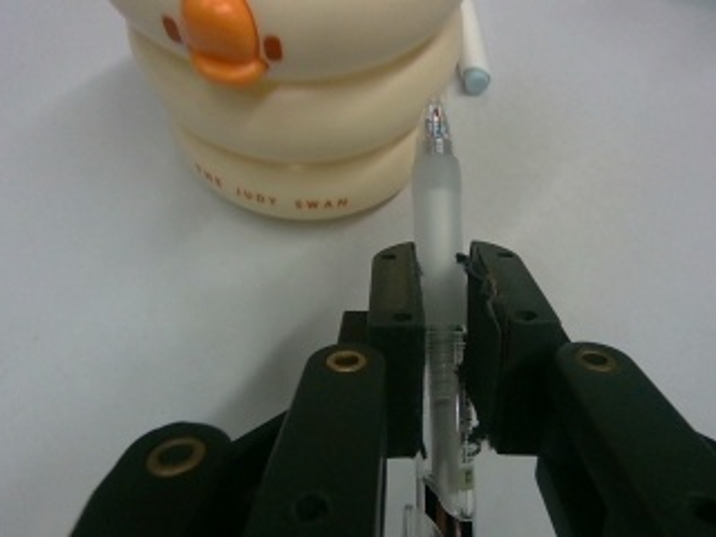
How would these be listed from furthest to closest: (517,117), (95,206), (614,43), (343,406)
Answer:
(614,43)
(517,117)
(95,206)
(343,406)

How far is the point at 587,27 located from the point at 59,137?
0.802 feet

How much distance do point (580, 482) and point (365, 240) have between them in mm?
125

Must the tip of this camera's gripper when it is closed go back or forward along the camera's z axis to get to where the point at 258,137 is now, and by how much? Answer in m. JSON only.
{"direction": "forward", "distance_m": 0.024}

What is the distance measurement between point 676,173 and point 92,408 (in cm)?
23.6

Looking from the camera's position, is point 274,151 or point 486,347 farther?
point 274,151

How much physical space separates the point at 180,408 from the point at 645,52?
0.257 metres

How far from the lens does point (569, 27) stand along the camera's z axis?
0.764 feet

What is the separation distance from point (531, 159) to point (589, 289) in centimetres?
6.0

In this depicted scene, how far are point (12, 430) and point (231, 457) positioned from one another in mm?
127

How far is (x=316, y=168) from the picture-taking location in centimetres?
15.0

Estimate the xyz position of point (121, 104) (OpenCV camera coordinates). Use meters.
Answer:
(-0.097, -0.068, 0.207)

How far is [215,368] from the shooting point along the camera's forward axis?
160mm

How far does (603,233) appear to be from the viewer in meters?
0.182

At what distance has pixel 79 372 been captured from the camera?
159mm

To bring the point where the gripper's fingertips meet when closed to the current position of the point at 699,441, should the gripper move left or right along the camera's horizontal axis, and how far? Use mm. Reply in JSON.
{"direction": "right", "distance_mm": 21}

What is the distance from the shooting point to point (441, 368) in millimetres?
94

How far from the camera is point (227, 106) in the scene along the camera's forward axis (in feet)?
0.423

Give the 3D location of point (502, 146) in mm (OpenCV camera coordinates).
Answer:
(61, -51, 200)

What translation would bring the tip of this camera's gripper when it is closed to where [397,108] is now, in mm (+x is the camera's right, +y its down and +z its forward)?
(-8, -52, 25)

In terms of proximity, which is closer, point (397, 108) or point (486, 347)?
point (486, 347)

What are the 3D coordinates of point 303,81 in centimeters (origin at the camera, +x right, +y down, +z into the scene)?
(-1.3, -4.6, 12.1)

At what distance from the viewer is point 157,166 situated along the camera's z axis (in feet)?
0.635

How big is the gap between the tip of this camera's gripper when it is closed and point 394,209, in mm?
80

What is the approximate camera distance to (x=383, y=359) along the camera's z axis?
0.074 metres

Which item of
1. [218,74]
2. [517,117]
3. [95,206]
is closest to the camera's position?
[218,74]

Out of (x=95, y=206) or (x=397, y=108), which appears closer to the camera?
(x=397, y=108)
